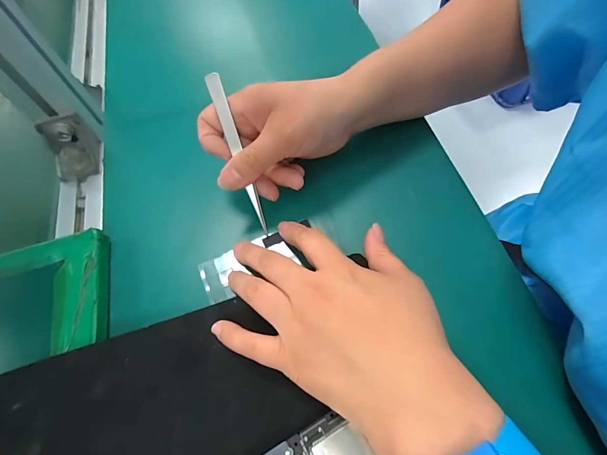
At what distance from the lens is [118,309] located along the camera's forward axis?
24.9 cm

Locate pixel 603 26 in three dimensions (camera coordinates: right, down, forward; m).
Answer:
(0.181, -0.121, 0.207)

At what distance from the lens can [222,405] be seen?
216 mm

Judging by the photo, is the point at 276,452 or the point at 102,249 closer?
the point at 276,452

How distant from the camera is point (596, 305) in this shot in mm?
164

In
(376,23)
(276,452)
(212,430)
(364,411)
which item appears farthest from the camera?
(376,23)

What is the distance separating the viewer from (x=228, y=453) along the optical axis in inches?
7.99

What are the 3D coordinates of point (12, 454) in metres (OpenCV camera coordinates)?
(-0.155, 0.121, 0.183)

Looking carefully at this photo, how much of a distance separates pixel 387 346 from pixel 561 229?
5.34 inches

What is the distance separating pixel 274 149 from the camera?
0.777ft

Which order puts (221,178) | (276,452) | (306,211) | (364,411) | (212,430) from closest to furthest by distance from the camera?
(364,411), (276,452), (212,430), (221,178), (306,211)

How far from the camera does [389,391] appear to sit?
159mm

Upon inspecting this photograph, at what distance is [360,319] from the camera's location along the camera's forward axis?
182mm

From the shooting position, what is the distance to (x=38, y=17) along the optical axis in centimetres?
77.2

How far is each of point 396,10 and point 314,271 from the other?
2116 mm

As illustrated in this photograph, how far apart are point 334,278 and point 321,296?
0.53 inches

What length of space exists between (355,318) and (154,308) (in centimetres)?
15.1

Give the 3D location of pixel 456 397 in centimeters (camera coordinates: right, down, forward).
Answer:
(6.7, 7.5, 15.1)

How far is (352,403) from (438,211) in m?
0.177

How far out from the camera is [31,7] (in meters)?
0.753

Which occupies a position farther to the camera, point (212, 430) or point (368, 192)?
point (368, 192)

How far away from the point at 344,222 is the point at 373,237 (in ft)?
0.132

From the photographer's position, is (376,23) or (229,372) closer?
(229,372)
